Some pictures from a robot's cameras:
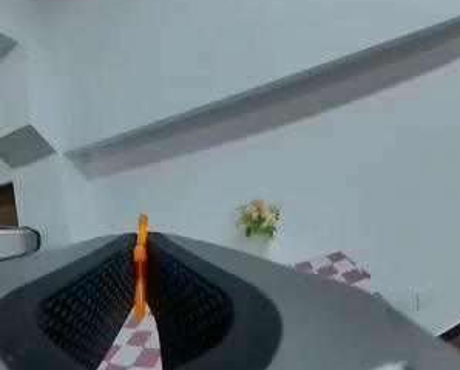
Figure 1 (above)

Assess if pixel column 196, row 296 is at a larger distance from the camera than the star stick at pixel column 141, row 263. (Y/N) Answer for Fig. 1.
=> N.
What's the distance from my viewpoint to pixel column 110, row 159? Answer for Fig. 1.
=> 1086 mm.
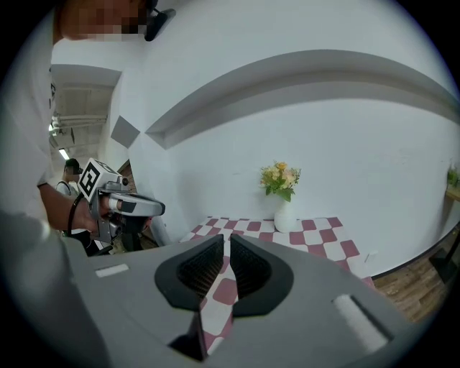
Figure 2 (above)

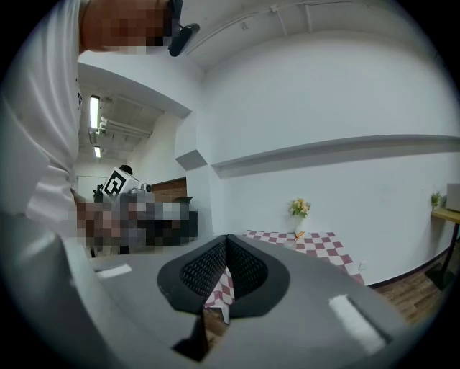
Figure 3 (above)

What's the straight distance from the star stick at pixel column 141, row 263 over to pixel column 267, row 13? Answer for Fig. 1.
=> 1036 mm.
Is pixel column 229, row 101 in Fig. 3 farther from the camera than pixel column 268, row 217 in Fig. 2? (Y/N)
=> Y.
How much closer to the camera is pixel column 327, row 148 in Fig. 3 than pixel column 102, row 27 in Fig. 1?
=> 151 mm.
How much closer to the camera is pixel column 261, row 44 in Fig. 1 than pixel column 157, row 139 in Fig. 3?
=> 1282 mm.
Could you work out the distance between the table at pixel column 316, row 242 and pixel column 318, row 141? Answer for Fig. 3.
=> 737 mm.
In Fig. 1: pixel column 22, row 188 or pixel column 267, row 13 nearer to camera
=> Pixel column 267, row 13.
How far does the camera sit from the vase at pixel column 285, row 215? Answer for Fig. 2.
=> 430 mm.
